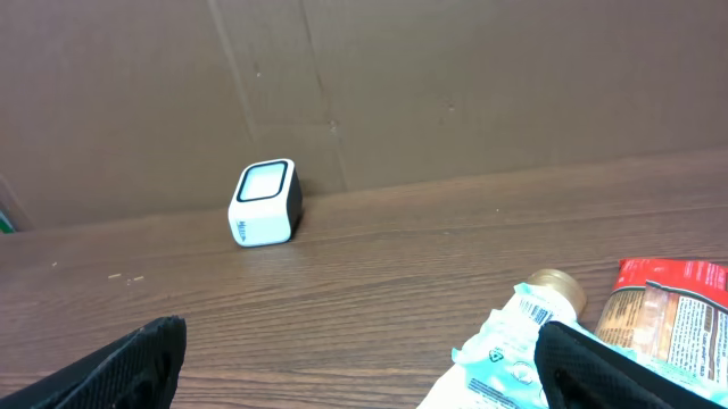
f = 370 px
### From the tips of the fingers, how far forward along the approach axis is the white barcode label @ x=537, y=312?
12.1 centimeters ahead.

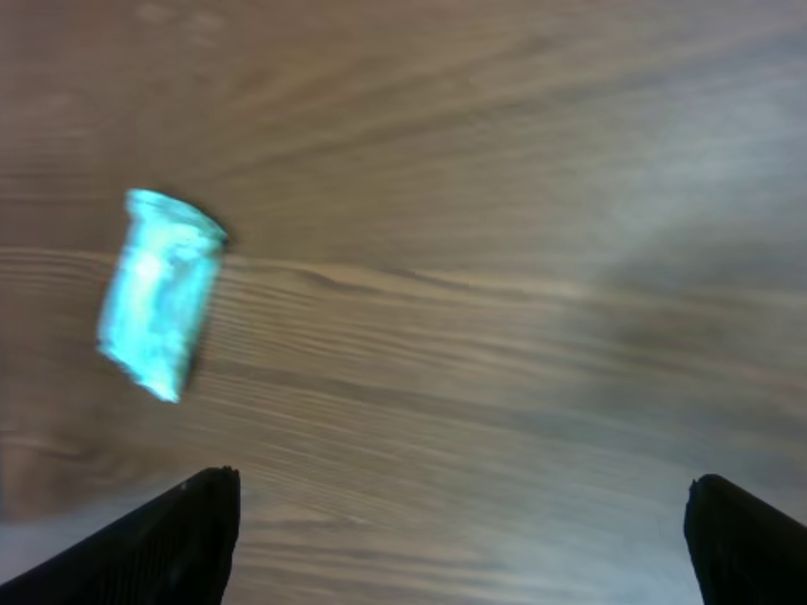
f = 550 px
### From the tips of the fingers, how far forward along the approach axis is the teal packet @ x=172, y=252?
25.7 centimeters ahead.

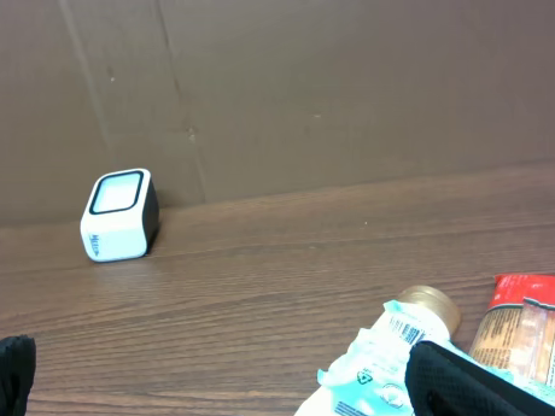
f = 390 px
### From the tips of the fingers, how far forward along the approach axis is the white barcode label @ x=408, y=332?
12.1 centimeters ahead.

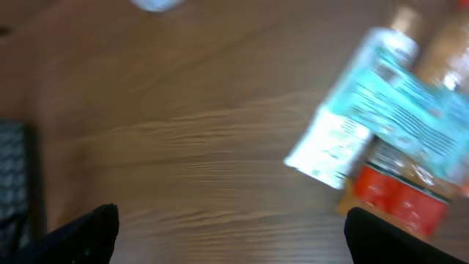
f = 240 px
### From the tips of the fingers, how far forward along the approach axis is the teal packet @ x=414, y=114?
14.4 centimeters ahead.

